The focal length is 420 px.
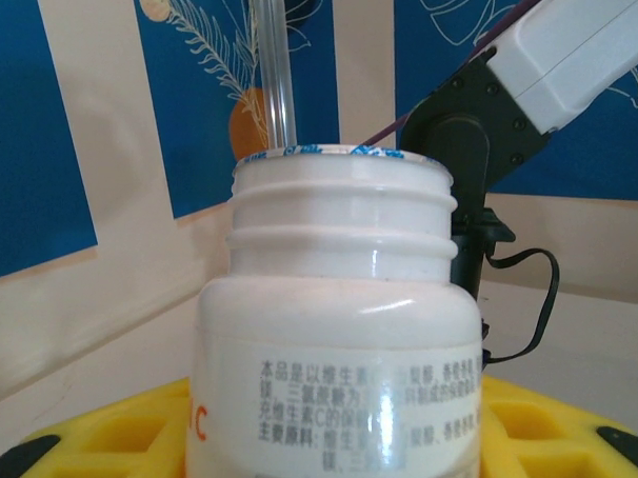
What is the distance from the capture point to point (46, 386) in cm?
46.9

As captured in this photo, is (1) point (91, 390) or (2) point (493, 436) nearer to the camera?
(2) point (493, 436)

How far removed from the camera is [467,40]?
24.32 inches

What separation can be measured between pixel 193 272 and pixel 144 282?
92 mm

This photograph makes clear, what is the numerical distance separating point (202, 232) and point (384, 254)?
2.251 ft

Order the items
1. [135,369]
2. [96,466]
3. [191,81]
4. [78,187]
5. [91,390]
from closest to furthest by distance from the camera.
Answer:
1. [96,466]
2. [91,390]
3. [135,369]
4. [78,187]
5. [191,81]

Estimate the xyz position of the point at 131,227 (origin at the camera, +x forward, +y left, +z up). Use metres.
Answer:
(0.595, 0.272, 0.016)

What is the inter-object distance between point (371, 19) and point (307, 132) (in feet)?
0.757

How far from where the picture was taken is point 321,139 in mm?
803

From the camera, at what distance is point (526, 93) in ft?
0.654

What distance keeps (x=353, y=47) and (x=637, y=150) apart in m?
0.457

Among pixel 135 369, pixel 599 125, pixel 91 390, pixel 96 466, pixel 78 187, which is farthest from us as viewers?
pixel 599 125

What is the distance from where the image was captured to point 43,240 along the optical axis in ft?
1.629

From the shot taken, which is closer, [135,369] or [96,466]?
[96,466]

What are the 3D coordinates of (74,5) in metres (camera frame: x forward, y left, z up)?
(0.496, 0.300, 0.286)

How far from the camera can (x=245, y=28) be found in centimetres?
74.0

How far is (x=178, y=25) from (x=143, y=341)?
0.467 meters

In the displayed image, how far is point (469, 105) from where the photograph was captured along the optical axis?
0.671ft

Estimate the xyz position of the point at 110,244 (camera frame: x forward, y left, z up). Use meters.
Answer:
(0.570, 0.290, -0.008)

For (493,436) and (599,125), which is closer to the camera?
(493,436)

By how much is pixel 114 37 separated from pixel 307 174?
0.614 metres

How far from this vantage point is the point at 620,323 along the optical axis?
502 millimetres

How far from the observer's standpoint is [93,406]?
43.0cm
